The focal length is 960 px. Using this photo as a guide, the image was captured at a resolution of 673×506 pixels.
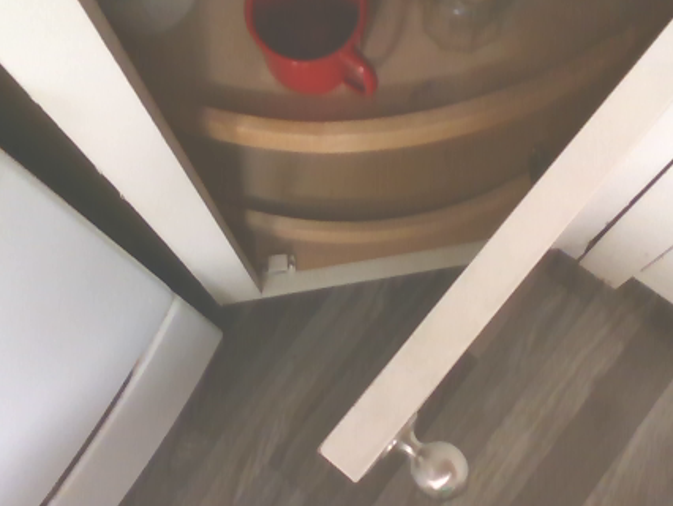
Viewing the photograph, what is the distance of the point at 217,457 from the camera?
3.809 feet

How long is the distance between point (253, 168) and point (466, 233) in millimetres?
266

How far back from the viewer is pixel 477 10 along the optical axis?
760 millimetres

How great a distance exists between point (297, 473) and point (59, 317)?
507 mm

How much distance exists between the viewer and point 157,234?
0.892 metres

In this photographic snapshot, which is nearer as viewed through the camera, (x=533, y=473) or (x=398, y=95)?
(x=398, y=95)

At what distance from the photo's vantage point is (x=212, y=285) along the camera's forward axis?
3.413 feet

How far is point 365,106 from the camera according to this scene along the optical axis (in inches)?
30.92

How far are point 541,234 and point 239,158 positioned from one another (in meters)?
0.715

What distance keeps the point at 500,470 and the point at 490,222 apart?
29.6 cm

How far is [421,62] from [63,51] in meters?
0.359

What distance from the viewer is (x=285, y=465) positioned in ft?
3.788

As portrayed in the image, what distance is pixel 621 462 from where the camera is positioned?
1.138m

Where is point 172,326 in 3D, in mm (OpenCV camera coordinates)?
(-159, 71, 924)

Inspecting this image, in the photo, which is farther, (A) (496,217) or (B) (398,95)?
(A) (496,217)

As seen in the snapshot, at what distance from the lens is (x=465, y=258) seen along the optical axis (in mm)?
1157

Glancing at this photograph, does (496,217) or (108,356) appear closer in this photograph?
(108,356)

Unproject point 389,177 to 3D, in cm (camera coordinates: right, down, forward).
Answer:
(6.0, -8.5, 108.8)

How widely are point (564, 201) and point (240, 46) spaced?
48.6 centimetres

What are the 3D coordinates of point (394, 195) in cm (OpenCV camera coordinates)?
(6.5, -6.5, 109.2)

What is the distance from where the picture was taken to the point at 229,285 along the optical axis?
105.8cm
